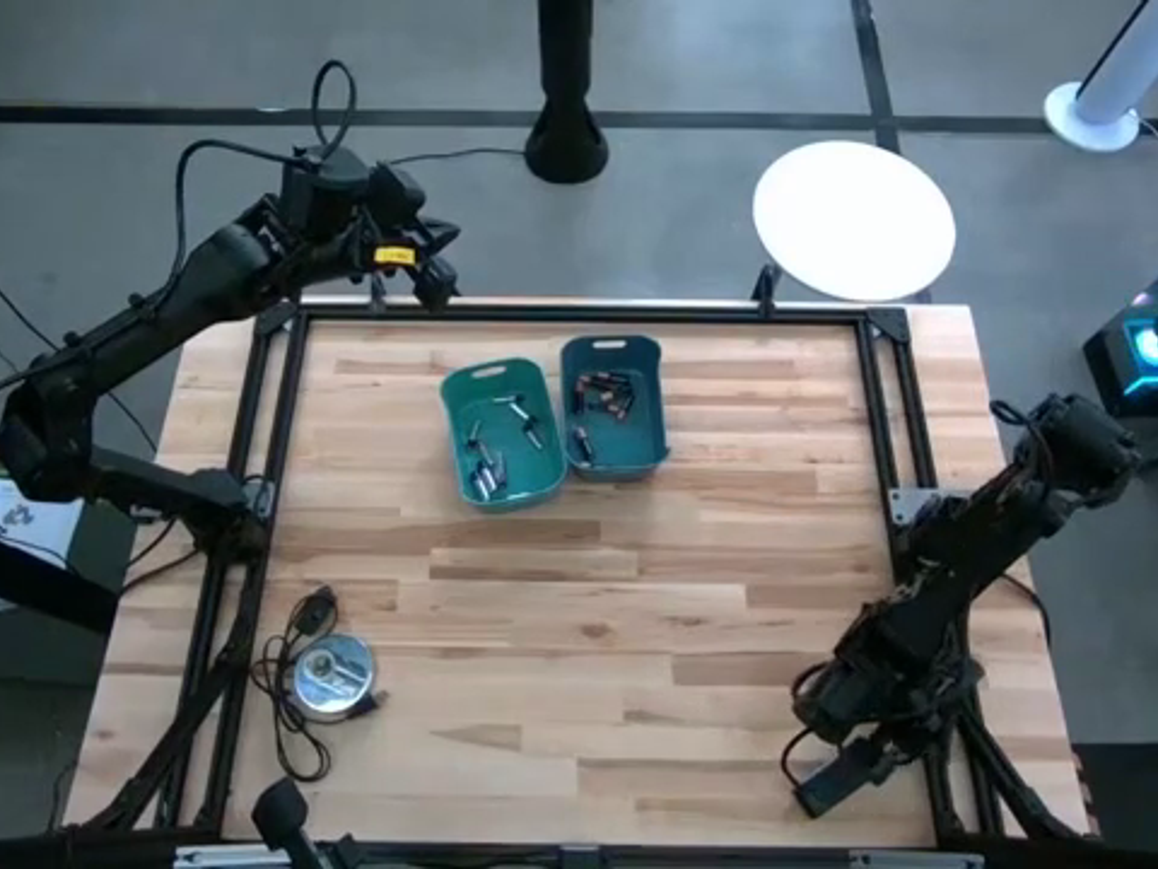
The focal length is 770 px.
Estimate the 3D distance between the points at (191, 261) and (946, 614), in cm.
76.3
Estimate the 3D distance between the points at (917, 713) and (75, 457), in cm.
86.3
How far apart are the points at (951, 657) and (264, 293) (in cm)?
81.9
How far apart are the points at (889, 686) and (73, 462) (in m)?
0.79
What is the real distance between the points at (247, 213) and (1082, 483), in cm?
80.3
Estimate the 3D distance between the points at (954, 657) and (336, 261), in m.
0.79
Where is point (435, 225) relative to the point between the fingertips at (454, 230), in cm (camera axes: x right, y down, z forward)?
-1.7, 0.2, -2.7
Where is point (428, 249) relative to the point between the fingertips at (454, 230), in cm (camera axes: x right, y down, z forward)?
-1.8, 3.8, -6.8
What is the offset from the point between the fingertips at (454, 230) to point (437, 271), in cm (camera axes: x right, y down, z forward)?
-0.2, 6.9, -10.3
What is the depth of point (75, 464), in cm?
67.3
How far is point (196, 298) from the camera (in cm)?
67.2
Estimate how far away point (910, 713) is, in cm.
81.8
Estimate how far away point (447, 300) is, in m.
0.80
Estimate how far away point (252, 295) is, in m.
0.68
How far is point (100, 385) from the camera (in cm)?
65.8
